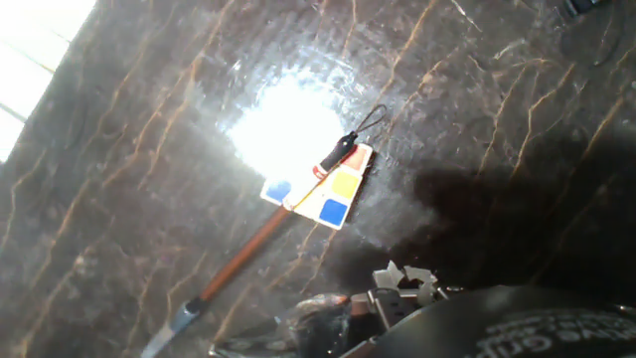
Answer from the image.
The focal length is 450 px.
pixel (11, 195) depth estimate	34 cm
depth reading for pixel (300, 173)	27 cm
Euclidean distance pixel (53, 48) to pixel (430, 61)	28 cm
camera-to-pixel (420, 249) distance	34 cm
camera range to pixel (430, 61)	33 cm
camera range to pixel (154, 250)	34 cm
